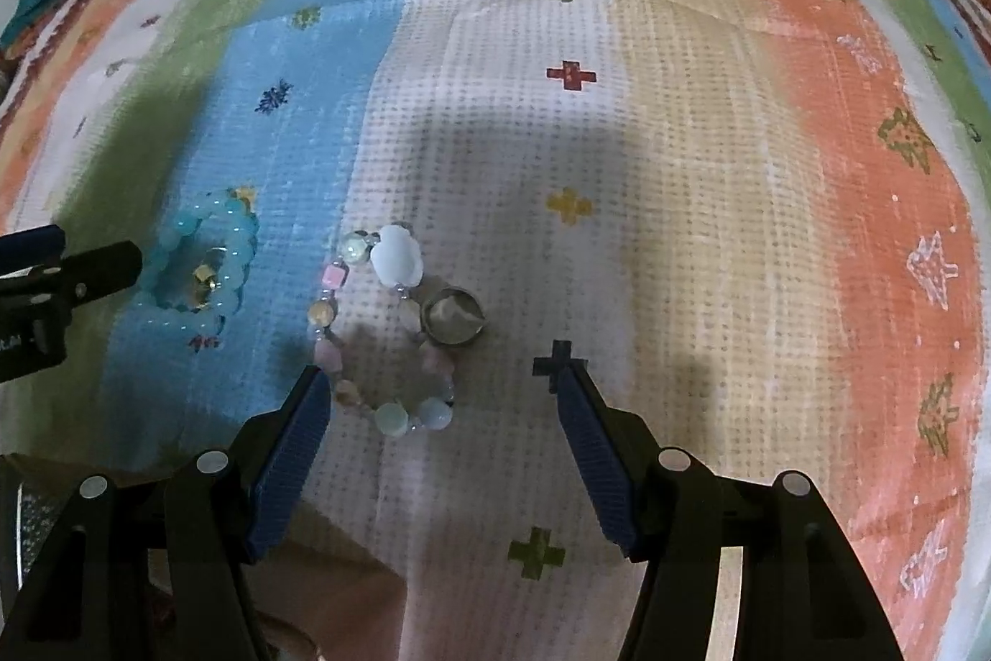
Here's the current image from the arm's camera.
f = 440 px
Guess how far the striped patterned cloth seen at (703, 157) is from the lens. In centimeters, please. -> 14.5
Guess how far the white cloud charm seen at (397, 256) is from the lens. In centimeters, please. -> 15.1
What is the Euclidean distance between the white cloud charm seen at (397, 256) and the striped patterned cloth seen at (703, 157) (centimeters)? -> 12.0
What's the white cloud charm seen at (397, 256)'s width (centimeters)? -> 1.8
